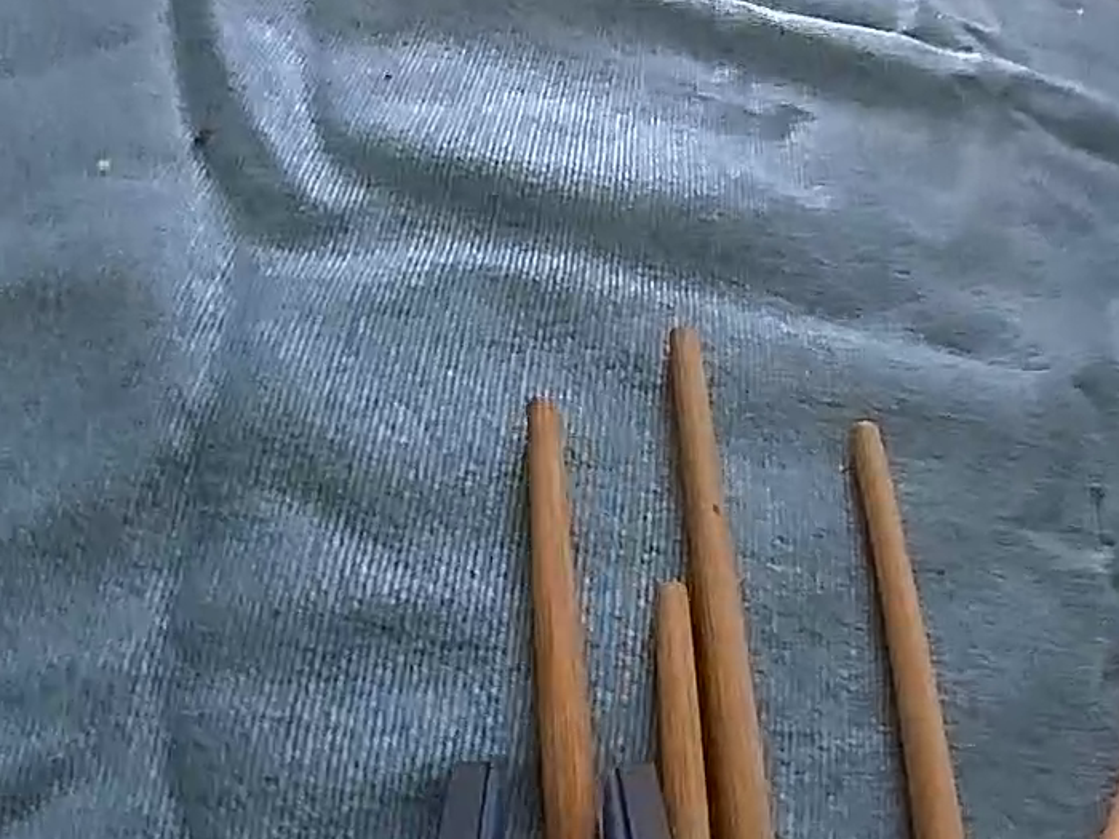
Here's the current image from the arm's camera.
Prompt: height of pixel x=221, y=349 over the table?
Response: 0.0 cm

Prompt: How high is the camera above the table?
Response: 13.0 cm

